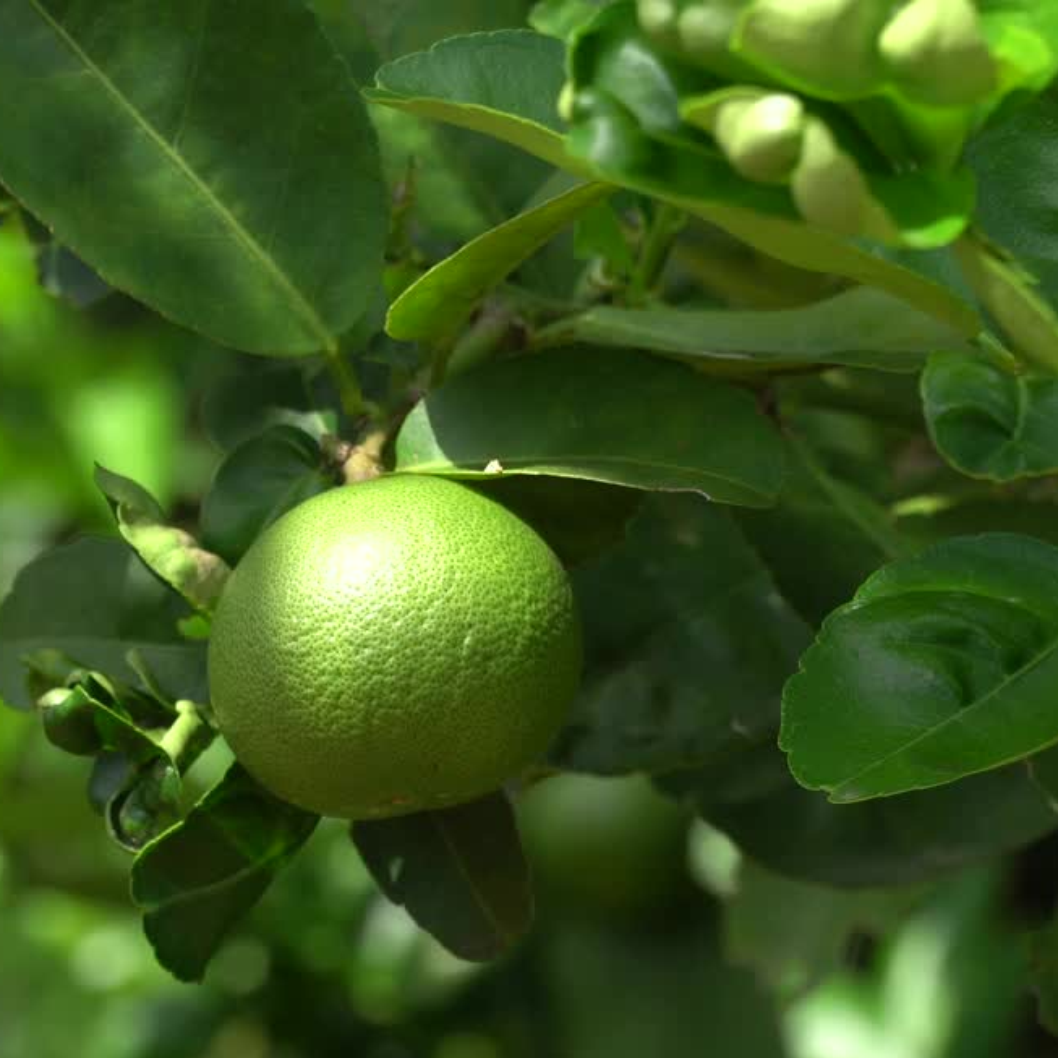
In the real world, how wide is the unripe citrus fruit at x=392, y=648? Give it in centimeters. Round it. 5 centimeters.
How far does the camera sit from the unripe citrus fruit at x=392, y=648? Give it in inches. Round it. 17 inches.
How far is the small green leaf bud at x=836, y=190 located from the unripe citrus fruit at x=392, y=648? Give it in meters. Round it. 0.10 meters.
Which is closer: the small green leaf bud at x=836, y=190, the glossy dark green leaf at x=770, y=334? The small green leaf bud.
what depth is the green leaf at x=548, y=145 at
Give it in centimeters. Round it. 40 centimeters.
